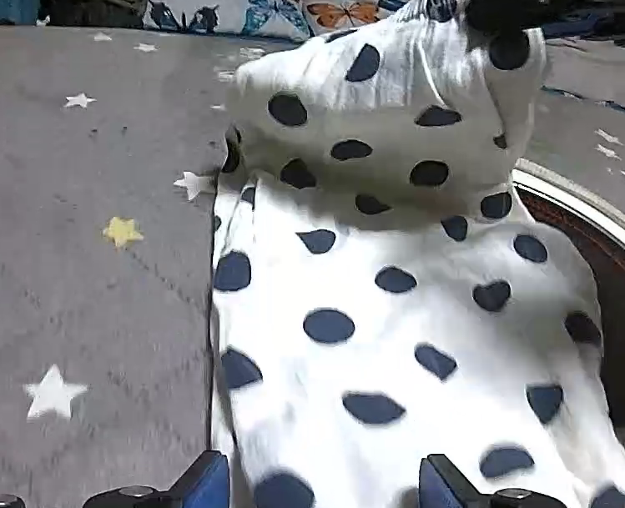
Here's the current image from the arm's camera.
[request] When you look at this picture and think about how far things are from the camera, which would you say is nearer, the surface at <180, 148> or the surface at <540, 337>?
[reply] the surface at <540, 337>
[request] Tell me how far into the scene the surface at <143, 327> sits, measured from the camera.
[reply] about 24 centimeters
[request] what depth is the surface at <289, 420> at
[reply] about 20 centimeters
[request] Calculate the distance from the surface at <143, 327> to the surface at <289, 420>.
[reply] about 8 centimeters
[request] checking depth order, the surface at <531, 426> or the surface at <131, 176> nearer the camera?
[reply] the surface at <531, 426>
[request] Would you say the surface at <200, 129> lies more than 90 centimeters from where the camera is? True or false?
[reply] false
